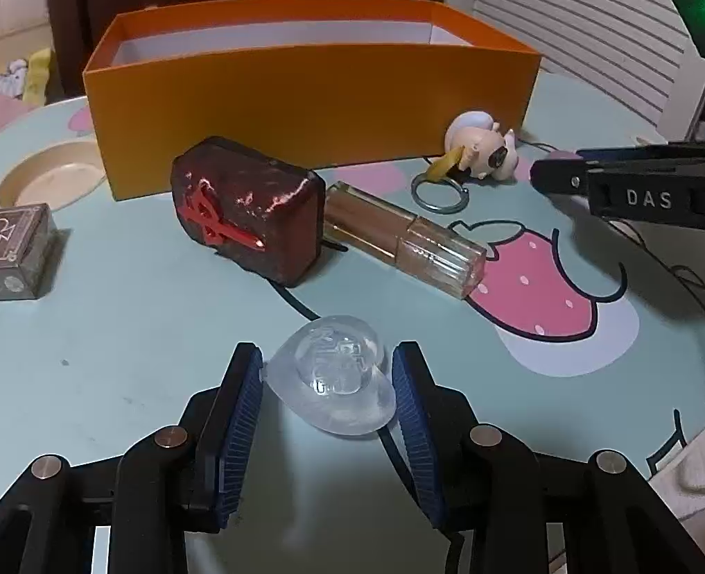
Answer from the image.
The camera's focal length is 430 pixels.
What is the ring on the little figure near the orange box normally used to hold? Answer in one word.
Keys
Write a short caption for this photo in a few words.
Gripper holding a clear heart-shaped object
The orange box at [313, 98]: how much farther than the dark red block at [249, 208]? Tell me briefly.
43 mm, approximately.
How far into the scene is the spot at [513, 106], counting from the camera? Tell me briefly.
Maybe 217 mm.
What distance is the spot at [690, 323] from the camera at? Tell me briefly.
Somewhere near 159 mm.
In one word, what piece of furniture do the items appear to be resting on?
Table
Quick one: depth of the spot at [145, 157]? Tell me briefly.
167 mm, roughly.
